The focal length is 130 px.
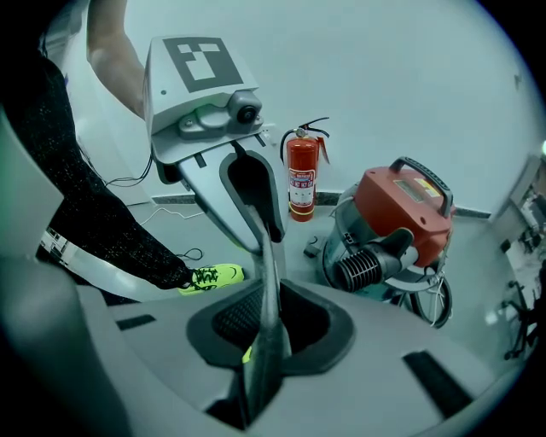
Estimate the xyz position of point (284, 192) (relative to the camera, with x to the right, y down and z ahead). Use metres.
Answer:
(0.013, -0.027, 0.137)

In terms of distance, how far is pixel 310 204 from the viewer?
24.12 inches

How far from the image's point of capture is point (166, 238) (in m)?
0.697

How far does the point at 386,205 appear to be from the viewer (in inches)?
6.13

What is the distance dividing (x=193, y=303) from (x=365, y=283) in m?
0.192

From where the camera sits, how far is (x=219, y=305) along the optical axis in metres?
0.057

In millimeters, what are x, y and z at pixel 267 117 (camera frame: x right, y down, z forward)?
(-22, -422, 462)

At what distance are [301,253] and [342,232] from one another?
1.138 ft

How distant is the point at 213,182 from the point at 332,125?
579mm

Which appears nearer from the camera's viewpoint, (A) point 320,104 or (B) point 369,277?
(B) point 369,277

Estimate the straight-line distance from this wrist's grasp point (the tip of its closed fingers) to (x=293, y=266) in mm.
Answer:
466

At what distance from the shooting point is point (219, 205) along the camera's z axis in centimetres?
9.4

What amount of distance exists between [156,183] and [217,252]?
86.4 centimetres

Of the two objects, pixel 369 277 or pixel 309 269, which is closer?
pixel 369 277

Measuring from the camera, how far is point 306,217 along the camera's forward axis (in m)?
0.672

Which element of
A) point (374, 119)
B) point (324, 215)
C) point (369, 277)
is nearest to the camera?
point (369, 277)

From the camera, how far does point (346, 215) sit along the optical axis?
0.254m

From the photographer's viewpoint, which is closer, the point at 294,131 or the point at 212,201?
the point at 212,201

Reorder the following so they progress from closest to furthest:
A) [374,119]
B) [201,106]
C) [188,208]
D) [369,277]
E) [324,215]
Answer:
1. [201,106]
2. [369,277]
3. [374,119]
4. [324,215]
5. [188,208]

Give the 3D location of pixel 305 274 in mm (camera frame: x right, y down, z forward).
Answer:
(139, 241, 503)

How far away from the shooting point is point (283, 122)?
0.468m

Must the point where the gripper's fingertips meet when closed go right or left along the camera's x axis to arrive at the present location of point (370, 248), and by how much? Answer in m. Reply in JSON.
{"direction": "right", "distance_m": 0.148}

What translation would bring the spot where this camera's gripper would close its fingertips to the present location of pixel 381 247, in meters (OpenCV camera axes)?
(0.164, -0.010, 0.043)

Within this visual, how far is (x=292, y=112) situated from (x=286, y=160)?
0.681 ft

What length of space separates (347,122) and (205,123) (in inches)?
23.24

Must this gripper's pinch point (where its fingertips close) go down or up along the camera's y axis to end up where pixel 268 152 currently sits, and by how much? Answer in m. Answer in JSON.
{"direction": "up", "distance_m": 0.122}

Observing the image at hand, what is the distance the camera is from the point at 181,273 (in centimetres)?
39.3
